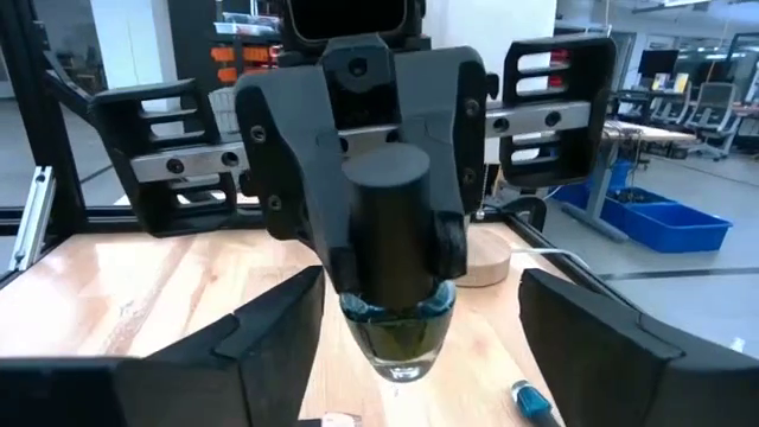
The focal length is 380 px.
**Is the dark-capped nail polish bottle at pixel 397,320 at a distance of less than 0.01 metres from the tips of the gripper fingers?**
Nope

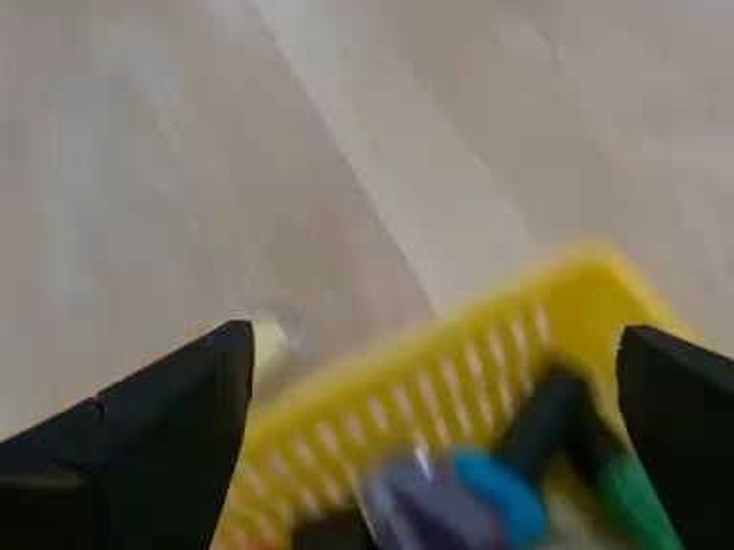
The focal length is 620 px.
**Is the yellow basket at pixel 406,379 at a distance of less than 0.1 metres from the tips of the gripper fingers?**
Yep

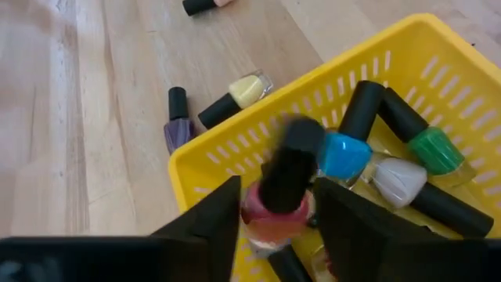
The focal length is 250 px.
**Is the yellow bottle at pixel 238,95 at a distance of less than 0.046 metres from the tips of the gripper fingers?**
Nope

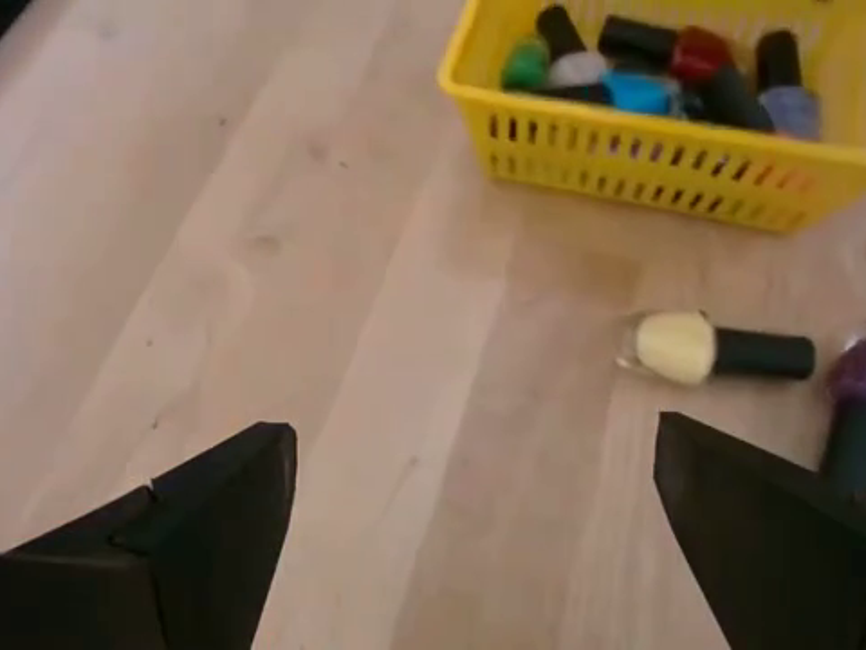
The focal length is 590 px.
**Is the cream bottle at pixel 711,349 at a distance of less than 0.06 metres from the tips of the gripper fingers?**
Nope

